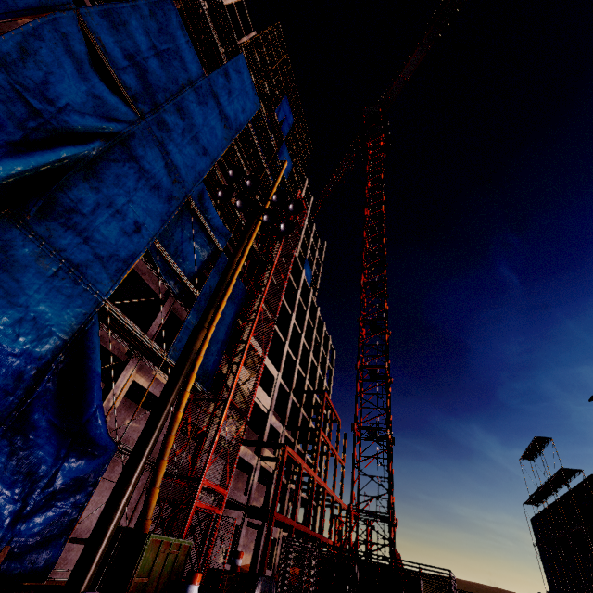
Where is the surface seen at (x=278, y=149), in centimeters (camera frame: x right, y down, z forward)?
(-278, -2257, 4556)

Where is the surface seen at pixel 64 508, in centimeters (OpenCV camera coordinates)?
(-749, 683, 956)

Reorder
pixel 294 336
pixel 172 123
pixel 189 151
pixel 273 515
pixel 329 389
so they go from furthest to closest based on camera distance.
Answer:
pixel 329 389, pixel 294 336, pixel 273 515, pixel 189 151, pixel 172 123

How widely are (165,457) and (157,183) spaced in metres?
12.5

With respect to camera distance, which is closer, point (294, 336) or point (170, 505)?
point (170, 505)

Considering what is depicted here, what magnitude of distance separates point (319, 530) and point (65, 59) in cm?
3596

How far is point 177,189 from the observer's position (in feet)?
52.2

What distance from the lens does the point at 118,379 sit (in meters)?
13.7

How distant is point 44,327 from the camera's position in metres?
9.57

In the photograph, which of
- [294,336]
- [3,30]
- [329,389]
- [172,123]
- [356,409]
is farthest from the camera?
[329,389]

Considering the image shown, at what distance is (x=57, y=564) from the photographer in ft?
36.2

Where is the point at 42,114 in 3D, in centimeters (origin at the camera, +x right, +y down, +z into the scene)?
(-836, -598, 974)

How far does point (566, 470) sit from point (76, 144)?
136 feet

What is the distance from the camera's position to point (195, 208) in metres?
17.3

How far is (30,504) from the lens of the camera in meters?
8.73

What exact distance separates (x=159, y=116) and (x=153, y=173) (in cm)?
330

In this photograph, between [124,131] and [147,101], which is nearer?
[124,131]

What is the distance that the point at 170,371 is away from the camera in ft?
51.3

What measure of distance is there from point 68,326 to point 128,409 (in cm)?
1076

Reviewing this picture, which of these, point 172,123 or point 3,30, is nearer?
point 3,30

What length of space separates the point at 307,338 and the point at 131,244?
35514 mm

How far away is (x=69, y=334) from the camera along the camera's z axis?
10266 mm

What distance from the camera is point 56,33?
10406mm
